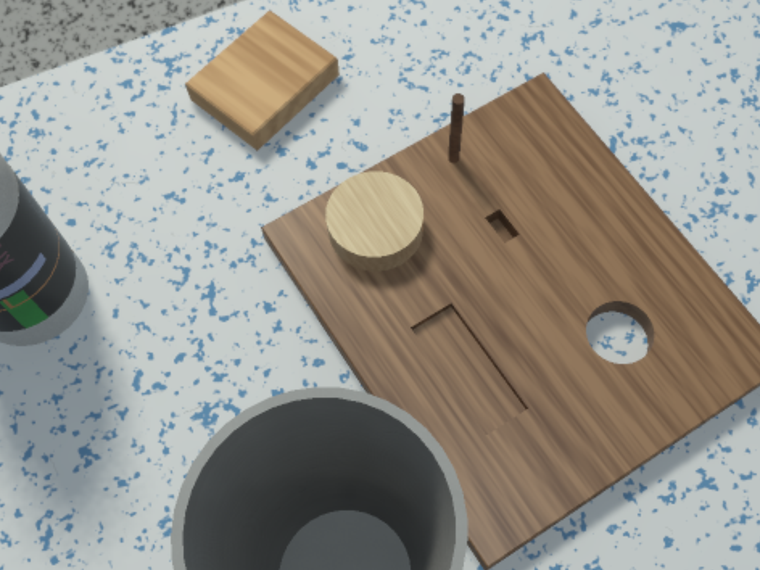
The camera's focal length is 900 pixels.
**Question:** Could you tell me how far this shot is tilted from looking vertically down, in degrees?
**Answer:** Roughly 26 degrees.

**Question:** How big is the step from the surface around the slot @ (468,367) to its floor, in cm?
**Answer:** Roughly 0.3 cm.

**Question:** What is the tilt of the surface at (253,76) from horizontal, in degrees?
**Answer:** Roughly 0 degrees.

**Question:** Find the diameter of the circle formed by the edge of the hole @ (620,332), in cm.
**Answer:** Roughly 2.6 cm.

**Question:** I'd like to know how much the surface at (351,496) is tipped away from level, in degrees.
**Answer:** Roughly 83 degrees.

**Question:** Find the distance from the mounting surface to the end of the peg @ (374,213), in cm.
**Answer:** Roughly 1.2 cm.

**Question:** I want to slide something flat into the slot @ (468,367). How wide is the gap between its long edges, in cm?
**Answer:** Roughly 1.9 cm.

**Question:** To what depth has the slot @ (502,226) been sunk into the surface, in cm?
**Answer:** Roughly 0.8 cm.

